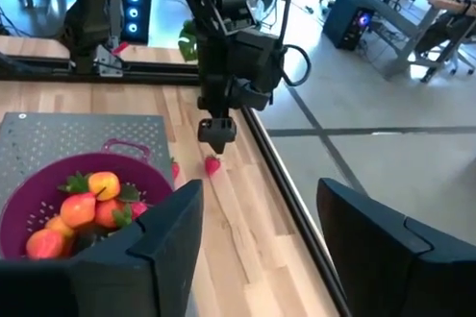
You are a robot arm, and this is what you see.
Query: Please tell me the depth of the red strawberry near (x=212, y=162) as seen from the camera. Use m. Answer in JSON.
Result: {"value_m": 0.62}
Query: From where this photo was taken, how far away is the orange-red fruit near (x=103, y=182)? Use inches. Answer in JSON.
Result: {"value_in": 12}
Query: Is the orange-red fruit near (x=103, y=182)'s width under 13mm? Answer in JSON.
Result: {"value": false}
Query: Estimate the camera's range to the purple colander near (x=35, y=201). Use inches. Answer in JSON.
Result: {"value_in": 12}
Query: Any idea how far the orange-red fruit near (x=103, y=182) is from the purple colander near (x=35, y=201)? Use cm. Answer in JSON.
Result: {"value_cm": 7}
